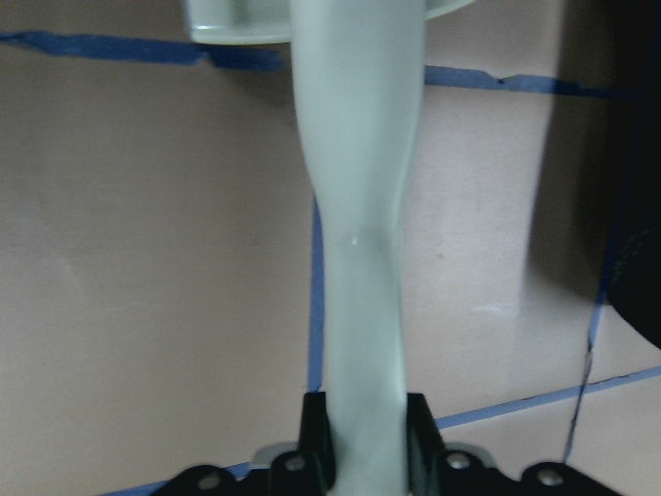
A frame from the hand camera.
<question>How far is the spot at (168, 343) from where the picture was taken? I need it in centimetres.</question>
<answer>approx. 26.1 centimetres</answer>
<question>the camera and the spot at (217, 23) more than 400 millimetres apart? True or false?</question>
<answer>false</answer>
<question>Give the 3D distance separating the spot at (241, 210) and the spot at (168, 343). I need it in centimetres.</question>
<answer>approx. 8.3 centimetres</answer>
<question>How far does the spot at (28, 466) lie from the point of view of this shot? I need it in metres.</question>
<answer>approx. 0.254 metres</answer>
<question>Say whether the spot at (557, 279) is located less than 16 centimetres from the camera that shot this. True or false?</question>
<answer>false</answer>
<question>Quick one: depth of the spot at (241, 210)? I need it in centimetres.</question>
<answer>approx. 25.2 centimetres</answer>
